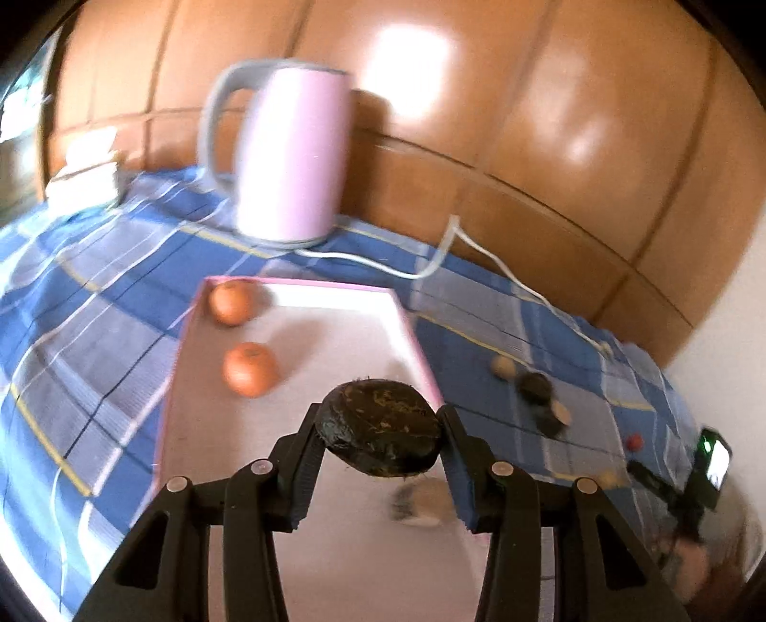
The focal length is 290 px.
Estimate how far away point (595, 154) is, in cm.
34.1
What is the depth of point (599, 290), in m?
0.498
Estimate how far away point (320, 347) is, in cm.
25.6
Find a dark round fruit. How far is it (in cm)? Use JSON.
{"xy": [378, 426], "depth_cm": 8.9}
